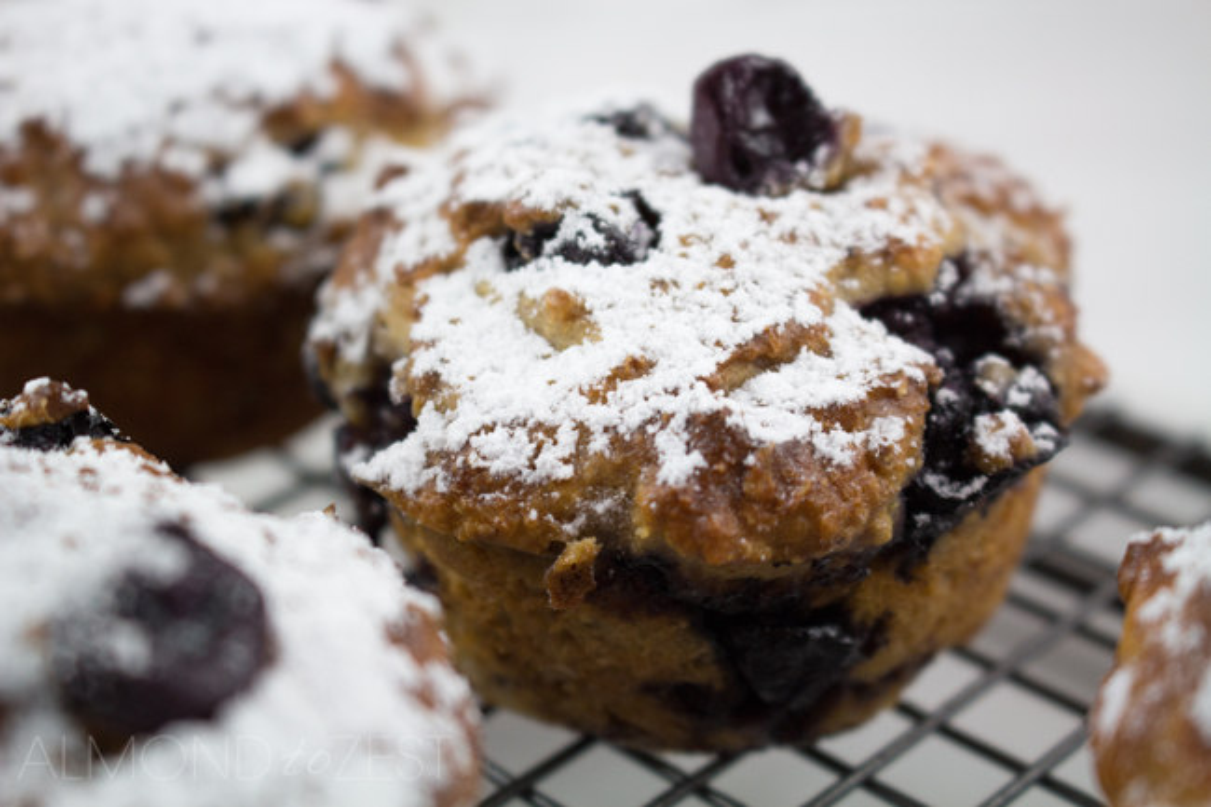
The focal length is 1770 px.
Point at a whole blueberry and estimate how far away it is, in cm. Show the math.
Position in the image: (161, 647)
Edges: (64, 701), (259, 591)
Apparent size = √((259 − 64)² + (701 − 591)²) = 224 px
Actual size ≈ 1.7 cm
Depth = focal length × actual size / apparent size = 1770 × 1.7 / 224 = 13.4 cm
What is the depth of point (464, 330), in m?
0.170
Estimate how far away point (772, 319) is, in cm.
16.3
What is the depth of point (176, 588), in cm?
13.4
